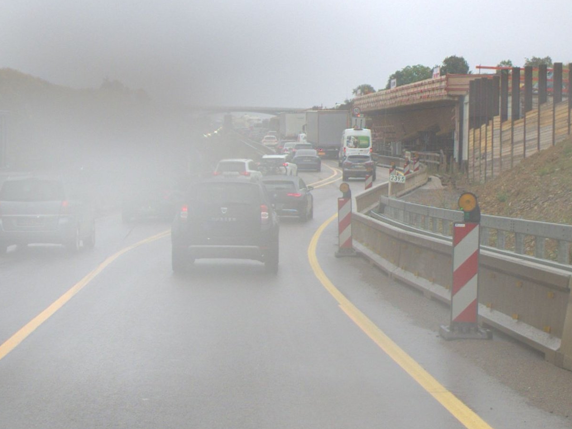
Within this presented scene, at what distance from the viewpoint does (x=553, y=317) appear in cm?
1651

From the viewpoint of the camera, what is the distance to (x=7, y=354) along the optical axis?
1460 centimetres

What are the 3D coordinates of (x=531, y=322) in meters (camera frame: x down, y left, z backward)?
(1.08, -2.47, -16.40)

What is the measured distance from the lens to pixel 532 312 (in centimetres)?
1649

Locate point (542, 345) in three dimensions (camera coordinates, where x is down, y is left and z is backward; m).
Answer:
(1.32, -2.60, -16.51)

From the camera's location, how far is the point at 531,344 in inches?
650

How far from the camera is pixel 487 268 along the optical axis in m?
16.6

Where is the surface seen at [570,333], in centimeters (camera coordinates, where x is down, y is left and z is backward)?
(108, -260, -1492)

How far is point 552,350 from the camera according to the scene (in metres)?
16.5

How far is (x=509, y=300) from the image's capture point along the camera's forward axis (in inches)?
656

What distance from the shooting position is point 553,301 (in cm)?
1645

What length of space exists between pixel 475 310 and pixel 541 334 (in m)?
0.71

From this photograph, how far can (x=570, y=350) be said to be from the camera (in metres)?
14.1
